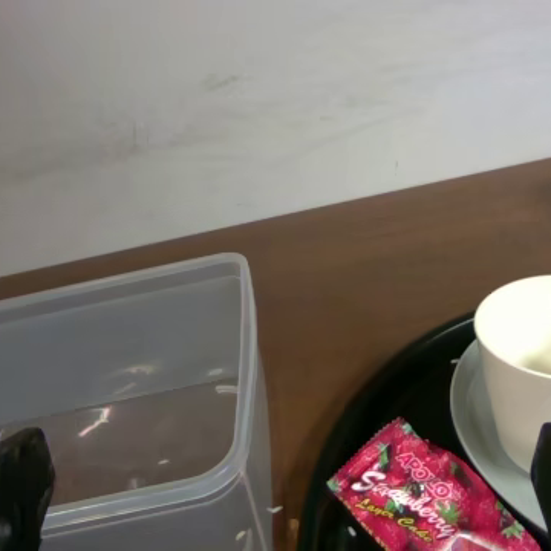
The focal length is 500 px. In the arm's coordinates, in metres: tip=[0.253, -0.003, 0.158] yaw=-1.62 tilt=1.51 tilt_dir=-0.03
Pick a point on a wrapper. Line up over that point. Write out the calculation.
Wrapper: pixel (426, 490)
Going straight down, the gripper lands: below the picture
Error right in the picture ≈ 0.037 m
Error up in the picture ≈ 0.098 m
Picture right, in the arm's axes = (cos(yaw), sin(yaw)) = (cos(-1.62), sin(-1.62)) = (-0.049, -0.999)
Picture up, in the arm's axes = (-sin(yaw), cos(yaw)) = (0.999, -0.049)
Move = error right × picture right + error up × picture up = 0.037 × (-0.049, -0.999) + 0.098 × (0.999, -0.049) = (0.096, -0.042) m
Target = tip + move = (0.253, -0.003) + (0.096, -0.042) = (0.349, -0.045) m
Distance to move = √(0.096² + (-0.042)²) = 0.105 m
Lined up to begin with (within 0.02 m)? 0.105 ≥ 0.02, so no
